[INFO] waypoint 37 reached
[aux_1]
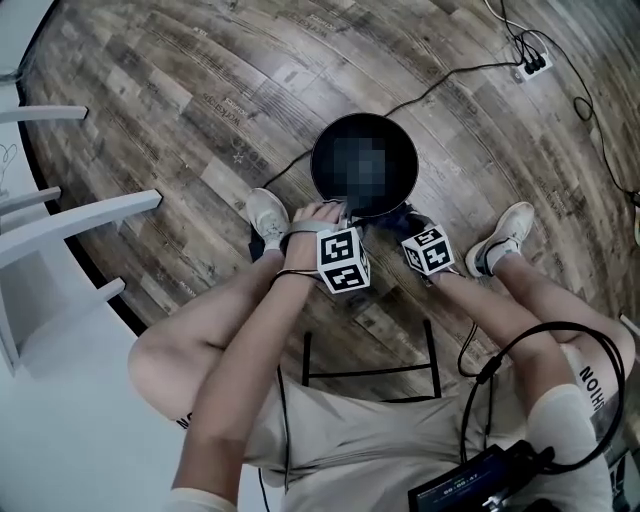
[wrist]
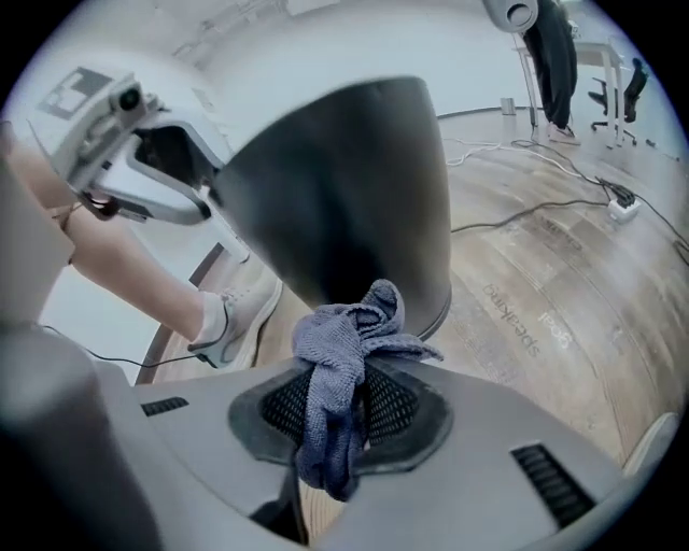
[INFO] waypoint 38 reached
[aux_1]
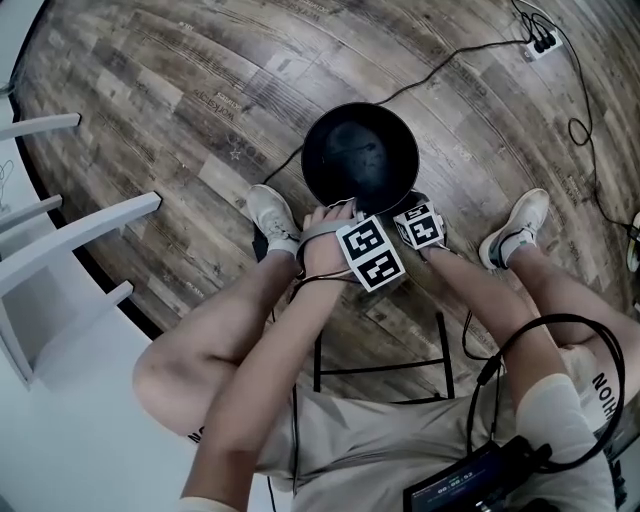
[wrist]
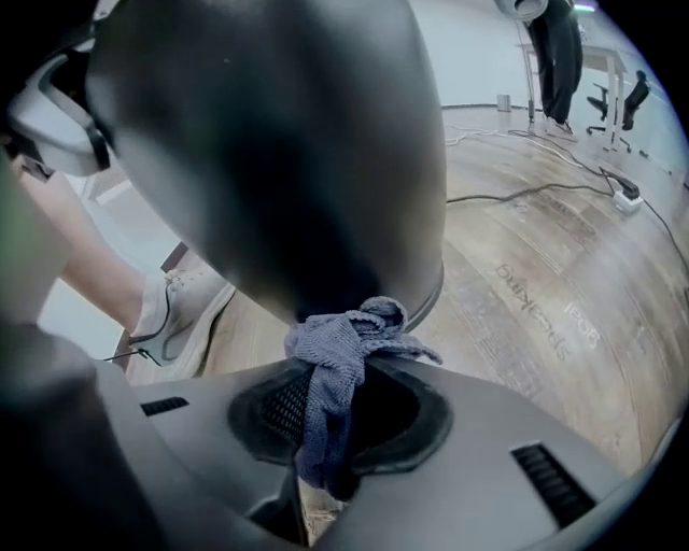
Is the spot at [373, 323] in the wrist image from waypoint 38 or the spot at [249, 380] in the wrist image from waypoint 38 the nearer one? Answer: The spot at [249, 380] in the wrist image from waypoint 38.
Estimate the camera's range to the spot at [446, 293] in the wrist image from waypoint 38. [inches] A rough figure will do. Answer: Around 6in.
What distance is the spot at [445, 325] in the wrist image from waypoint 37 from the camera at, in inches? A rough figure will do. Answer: Around 8in.
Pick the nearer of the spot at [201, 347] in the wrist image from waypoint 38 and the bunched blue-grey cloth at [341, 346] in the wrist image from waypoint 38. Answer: The bunched blue-grey cloth at [341, 346] in the wrist image from waypoint 38.
